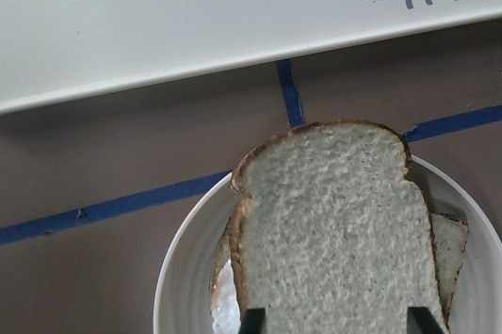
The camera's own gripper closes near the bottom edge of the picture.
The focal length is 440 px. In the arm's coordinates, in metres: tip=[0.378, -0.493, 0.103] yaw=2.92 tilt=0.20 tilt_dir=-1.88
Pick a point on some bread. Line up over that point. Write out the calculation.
Bread: at (318, 258)
Spot straight below the gripper: (325, 300)
Error right in the picture ≈ -0.004 m
Error up in the picture ≈ 0.021 m
Picture right, in the arm's axes = (cos(yaw), sin(yaw)) = (cos(2.92), sin(2.92)) = (-0.976, 0.220)
Picture up, in the arm's axes = (-sin(yaw), cos(yaw)) = (-0.220, -0.976)
Move = error right · picture right + error up · picture up = -0.004 · (-0.976, 0.220) + 0.021 · (-0.220, -0.976) = (-0.001, -0.021) m
New position = tip + move = (0.378, -0.493) + (-0.001, -0.021) = (0.377, -0.514) m
Length of the move = √((-0.001)² + (-0.021)²) = 0.021 m
Lined up before the move (within 0.02 m)? 0.021 ≥ 0.02, so no
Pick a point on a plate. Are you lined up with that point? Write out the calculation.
Plate: at (484, 319)
Spot straight below the gripper: (325, 300)
Error right in the picture ≈ 0.094 m
Error up in the picture ≈ -0.020 m
Picture right, in the arm's axes = (cos(yaw), sin(yaw)) = (cos(2.92), sin(2.92)) = (-0.976, 0.220)
Picture up, in the arm's axes = (-sin(yaw), cos(yaw)) = (-0.220, -0.976)
Move = error right · picture right + error up · picture up = 0.094 · (-0.976, 0.220) + (-0.020) · (-0.220, -0.976) = (-0.087, 0.040) m
New position = tip + move = (0.378, -0.493) + (-0.087, 0.040) = (0.291, -0.453) m
Length of the move = √((-0.087)² + 0.040²) = 0.096 m
Lined up (within 0.02 m)? 0.096 ≥ 0.02, so no
